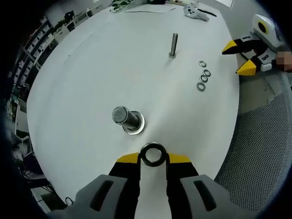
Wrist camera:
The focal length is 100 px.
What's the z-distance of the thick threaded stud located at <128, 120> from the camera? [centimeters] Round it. around 10 cm
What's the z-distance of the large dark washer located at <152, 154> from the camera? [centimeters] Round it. around 14 cm
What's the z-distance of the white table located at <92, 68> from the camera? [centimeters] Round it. around 20 cm
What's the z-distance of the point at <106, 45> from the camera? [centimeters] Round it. around 22 cm
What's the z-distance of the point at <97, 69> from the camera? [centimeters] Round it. around 20 cm
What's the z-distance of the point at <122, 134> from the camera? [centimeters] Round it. around 15 cm
